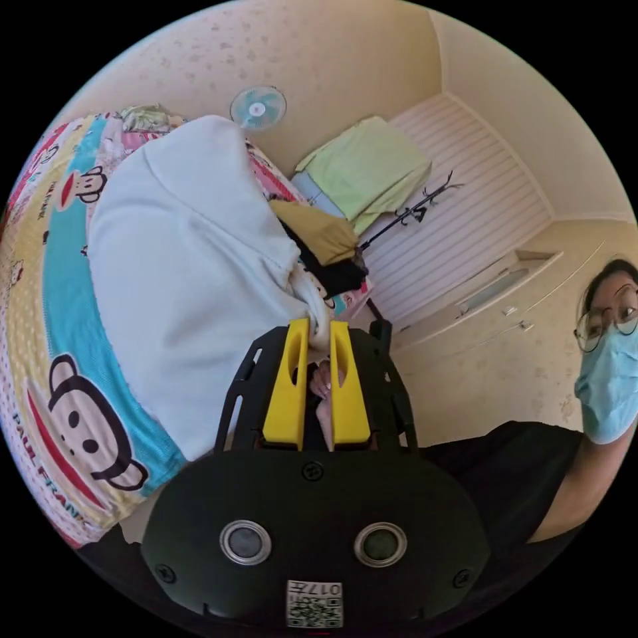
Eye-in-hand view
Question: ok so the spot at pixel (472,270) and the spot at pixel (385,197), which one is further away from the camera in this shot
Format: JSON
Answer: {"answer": "spot at pixel (472,270)"}

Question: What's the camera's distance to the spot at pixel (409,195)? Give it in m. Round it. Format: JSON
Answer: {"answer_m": 1.4}

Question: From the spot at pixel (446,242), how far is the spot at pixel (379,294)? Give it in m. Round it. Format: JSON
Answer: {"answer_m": 1.0}

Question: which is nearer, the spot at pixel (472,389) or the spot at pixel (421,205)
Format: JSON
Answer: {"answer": "spot at pixel (472,389)"}

